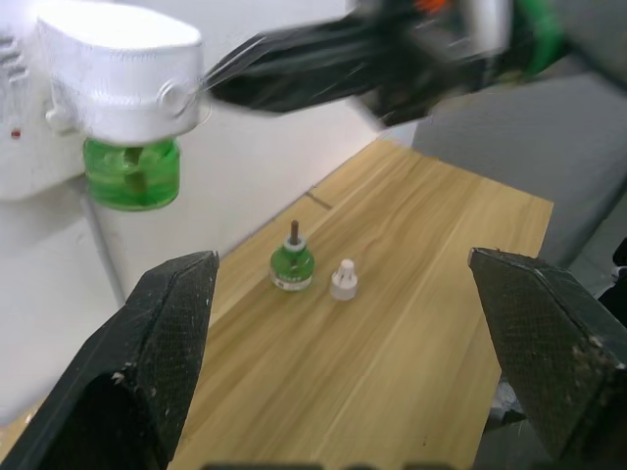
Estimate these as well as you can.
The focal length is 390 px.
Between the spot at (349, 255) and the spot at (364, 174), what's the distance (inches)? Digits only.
7.5

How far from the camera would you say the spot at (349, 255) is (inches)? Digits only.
18.5

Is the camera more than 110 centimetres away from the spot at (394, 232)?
No.

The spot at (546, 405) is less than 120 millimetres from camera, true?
Yes.

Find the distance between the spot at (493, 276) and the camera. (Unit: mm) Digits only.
94

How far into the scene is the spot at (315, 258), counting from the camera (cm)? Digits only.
46.3

